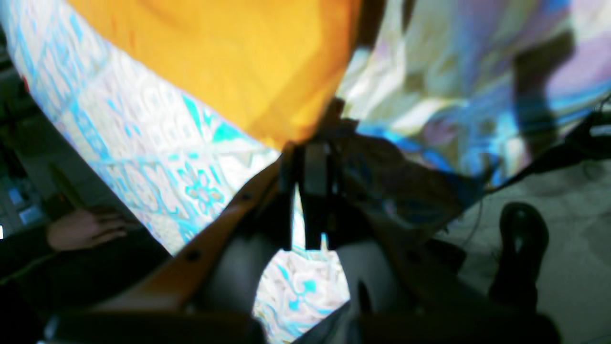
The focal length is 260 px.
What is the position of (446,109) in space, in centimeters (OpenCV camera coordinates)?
(4.9, -2.3, 9.2)

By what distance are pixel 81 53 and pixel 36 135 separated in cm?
250.2

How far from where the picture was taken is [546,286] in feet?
2.768

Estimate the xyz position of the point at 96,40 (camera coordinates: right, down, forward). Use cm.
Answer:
(-20.0, -12.5, 24.0)

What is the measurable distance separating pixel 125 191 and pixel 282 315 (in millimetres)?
351

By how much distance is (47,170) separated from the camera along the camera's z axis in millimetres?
1920

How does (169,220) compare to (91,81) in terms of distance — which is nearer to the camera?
(91,81)

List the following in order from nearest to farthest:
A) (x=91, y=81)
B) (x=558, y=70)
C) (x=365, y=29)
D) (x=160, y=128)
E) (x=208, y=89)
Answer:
1. (x=558, y=70)
2. (x=365, y=29)
3. (x=208, y=89)
4. (x=160, y=128)
5. (x=91, y=81)

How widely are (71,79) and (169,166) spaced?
21.6cm

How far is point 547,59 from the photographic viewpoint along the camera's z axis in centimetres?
7.2

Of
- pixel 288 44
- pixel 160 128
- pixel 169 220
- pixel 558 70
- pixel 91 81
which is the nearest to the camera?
pixel 558 70

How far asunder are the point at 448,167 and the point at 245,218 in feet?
0.259

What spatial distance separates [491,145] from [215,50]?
146mm

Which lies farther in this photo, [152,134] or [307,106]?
[152,134]

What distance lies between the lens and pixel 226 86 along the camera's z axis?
0.518ft

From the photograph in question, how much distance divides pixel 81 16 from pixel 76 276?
2.445 feet

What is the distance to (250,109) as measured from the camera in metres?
0.155

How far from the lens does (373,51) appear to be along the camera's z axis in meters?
0.099

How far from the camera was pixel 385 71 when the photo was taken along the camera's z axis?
9.9 cm

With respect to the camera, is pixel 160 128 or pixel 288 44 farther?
pixel 160 128

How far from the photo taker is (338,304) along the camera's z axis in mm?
196

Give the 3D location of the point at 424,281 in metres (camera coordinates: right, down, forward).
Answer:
(0.025, 0.024, 0.057)

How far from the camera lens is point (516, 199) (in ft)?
2.577
